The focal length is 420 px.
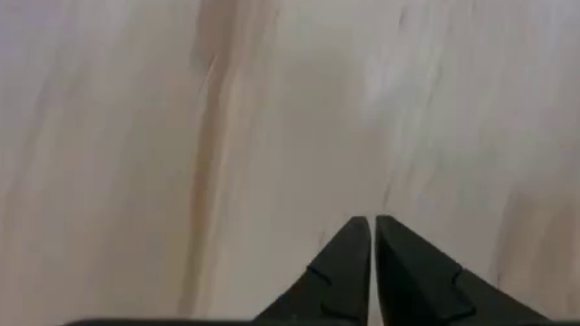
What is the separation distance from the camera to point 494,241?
0.135 meters

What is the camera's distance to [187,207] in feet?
0.446

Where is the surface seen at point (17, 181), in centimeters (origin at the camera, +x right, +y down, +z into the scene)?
(-8.2, 0.6, 13.6)

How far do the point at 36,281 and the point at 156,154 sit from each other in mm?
57

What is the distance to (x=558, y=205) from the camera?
0.435 feet

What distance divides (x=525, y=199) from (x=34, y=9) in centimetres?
16.2

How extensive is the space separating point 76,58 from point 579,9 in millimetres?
155

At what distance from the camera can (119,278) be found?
0.461ft

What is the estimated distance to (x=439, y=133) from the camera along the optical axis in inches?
5.11

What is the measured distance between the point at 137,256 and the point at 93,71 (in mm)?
58

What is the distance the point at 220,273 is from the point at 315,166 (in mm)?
47

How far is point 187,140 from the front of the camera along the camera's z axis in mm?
133

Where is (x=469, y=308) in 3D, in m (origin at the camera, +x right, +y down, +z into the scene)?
(0.026, 0.021, 0.058)

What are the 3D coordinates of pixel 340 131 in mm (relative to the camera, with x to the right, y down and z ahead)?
(16, -10, 131)

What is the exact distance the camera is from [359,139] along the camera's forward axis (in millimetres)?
131

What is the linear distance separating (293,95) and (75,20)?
67mm

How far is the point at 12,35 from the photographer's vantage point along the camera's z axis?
0.423ft

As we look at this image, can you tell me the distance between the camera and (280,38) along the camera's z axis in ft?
0.415
